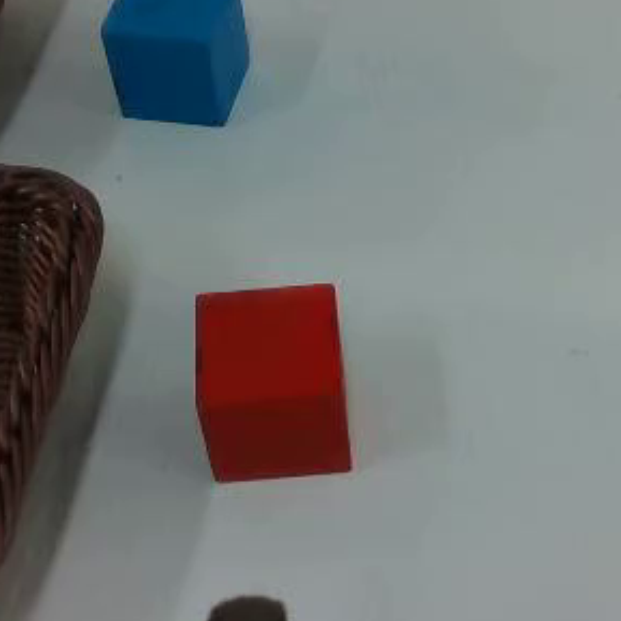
Input: How wide do my fingers need to spread to hold the red cube at pixel x=273, y=381?
Output: Something like 1.9 inches.
Input: How long would the red cube at pixel x=273, y=381 be if I held it up to a ruler?
Output: 2.7 inches.
Input: what is distance of the red cube at pixel x=273, y=381 to the camera
Output: Approximately 17.1 inches.
